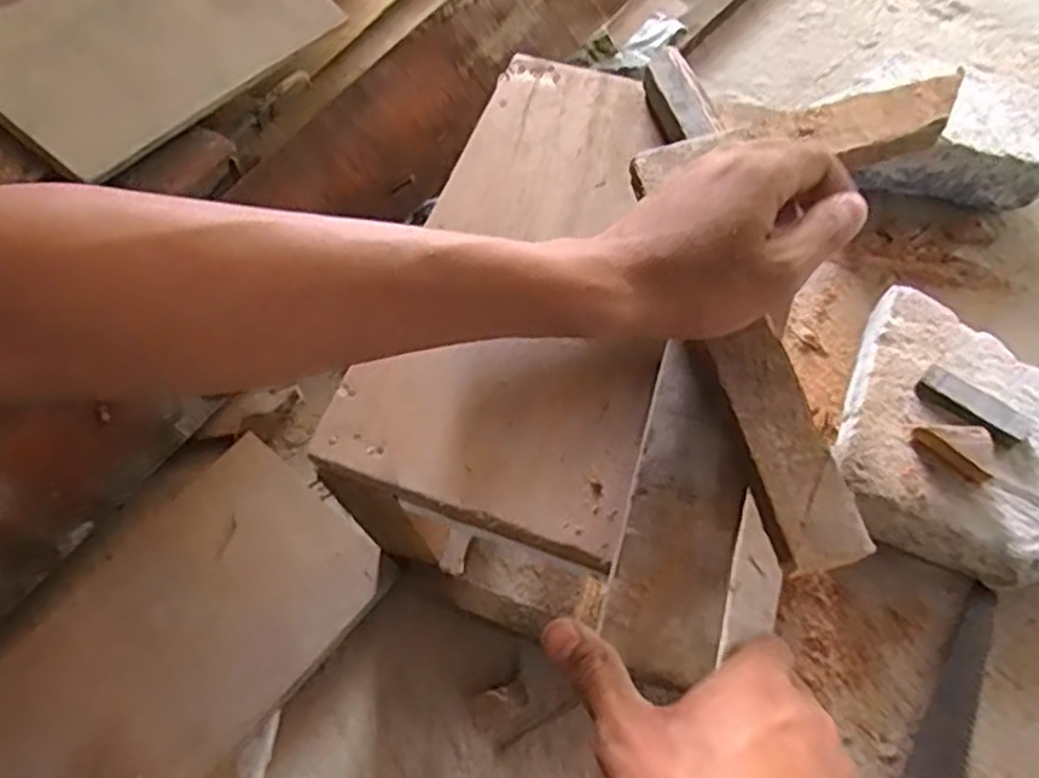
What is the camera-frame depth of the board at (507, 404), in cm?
46.0
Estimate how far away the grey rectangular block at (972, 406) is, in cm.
55.7
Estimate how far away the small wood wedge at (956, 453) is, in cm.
53.8
